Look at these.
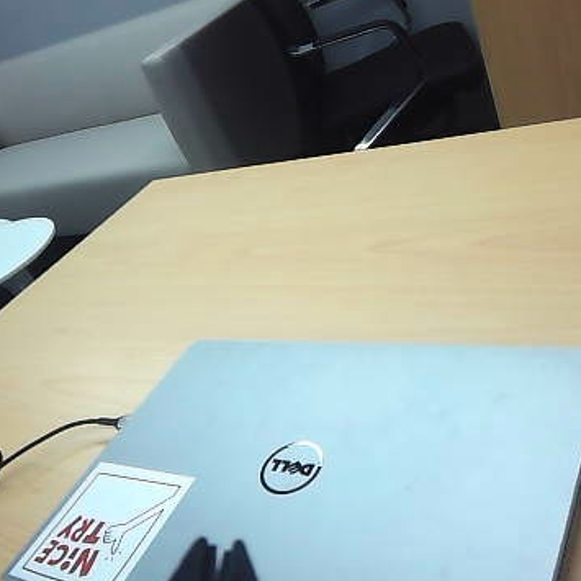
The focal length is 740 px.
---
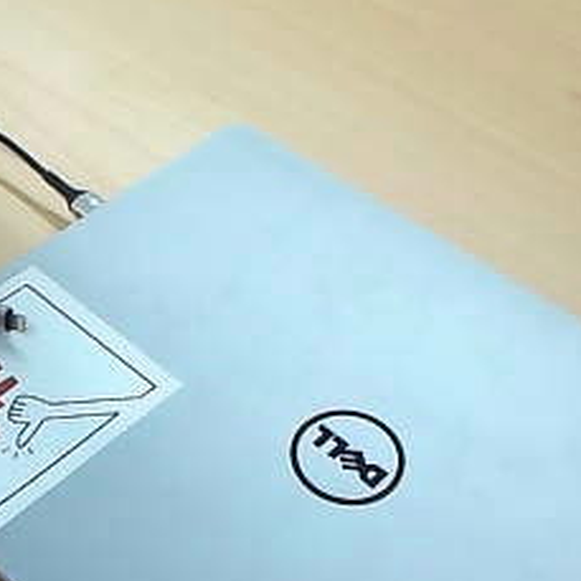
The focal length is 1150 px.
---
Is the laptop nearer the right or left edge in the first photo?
Right
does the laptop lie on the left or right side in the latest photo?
Right
